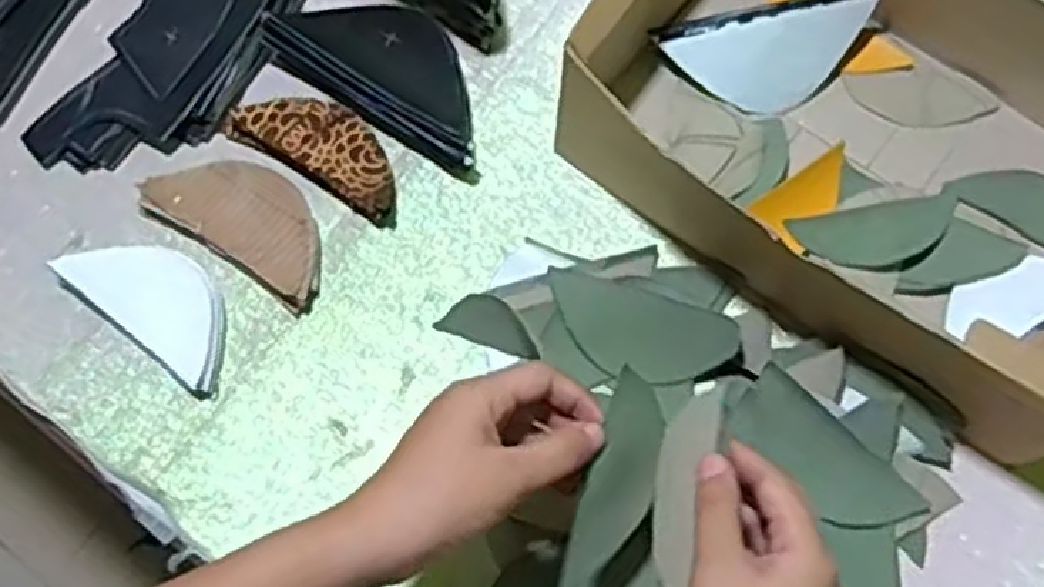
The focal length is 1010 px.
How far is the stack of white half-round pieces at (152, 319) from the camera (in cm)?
56.9
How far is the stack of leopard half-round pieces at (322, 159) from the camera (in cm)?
61.1
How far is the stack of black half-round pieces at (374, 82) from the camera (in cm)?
62.2
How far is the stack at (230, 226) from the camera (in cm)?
59.1
